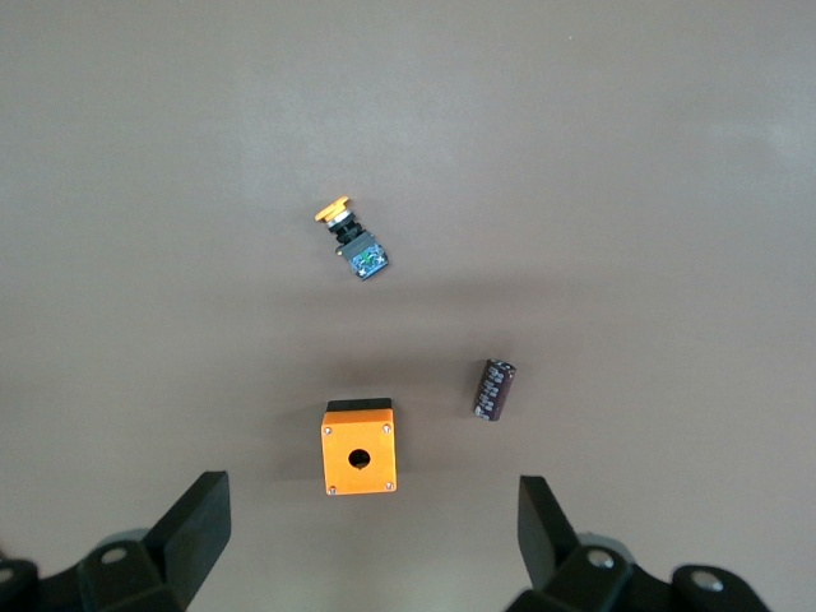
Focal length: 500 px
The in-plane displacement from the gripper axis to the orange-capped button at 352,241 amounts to 4 centimeters to the left and 9 centimeters up.
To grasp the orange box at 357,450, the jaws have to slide left.
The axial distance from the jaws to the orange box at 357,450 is 34 centimeters.
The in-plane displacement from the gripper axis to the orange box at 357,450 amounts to 4 centimeters to the left and 13 centimeters down.
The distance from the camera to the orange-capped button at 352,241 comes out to 49 centimeters.
